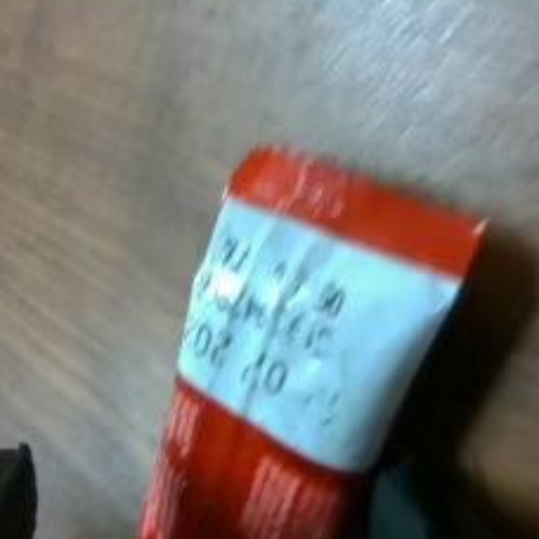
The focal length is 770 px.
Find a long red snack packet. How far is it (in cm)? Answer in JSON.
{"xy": [327, 287], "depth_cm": 8.9}
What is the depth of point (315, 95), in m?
0.104
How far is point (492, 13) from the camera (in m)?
0.087
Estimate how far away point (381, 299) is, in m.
0.086
